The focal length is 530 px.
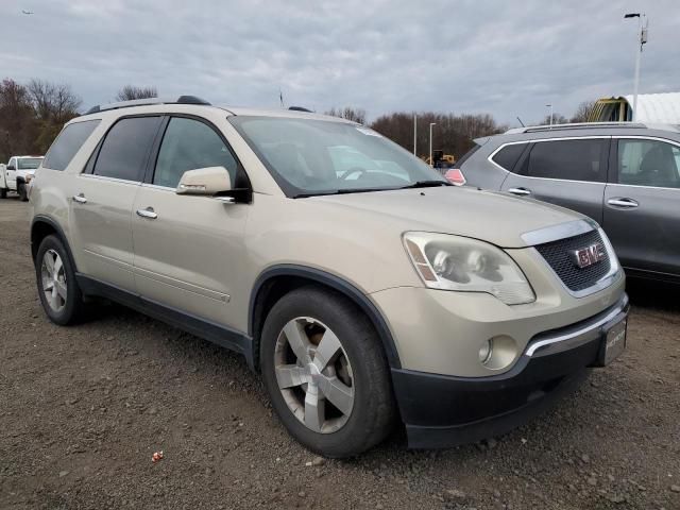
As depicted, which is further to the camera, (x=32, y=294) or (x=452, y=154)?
(x=452, y=154)

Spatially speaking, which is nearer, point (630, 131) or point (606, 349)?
point (606, 349)

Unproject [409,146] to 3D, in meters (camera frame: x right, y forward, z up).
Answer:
(9.88, 74.56, 15.46)

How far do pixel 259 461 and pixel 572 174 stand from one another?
421cm

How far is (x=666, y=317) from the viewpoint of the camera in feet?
15.3

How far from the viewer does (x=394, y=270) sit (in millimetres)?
2129

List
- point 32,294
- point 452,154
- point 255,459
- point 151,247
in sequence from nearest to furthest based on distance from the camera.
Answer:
1. point 255,459
2. point 151,247
3. point 32,294
4. point 452,154

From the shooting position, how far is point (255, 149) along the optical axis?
2.88 meters

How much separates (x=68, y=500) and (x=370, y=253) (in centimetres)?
167

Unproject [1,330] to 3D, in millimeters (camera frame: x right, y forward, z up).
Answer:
(-2813, 4367, -632)

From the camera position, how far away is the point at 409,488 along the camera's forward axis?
2322 millimetres

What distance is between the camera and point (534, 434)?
273cm

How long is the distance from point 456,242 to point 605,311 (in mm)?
863

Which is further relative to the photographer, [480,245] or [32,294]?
[32,294]

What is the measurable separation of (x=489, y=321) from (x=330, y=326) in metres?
0.69

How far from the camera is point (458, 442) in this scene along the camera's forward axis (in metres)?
2.17

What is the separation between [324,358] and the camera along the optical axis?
2367 mm

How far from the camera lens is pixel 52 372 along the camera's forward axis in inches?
139

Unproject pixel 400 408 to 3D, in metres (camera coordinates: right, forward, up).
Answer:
(0.25, 2.17, -0.64)

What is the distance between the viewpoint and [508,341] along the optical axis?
2.05 m

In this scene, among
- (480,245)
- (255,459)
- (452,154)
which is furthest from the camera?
(452,154)

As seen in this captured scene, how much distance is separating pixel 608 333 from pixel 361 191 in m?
1.38

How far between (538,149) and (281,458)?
437 centimetres
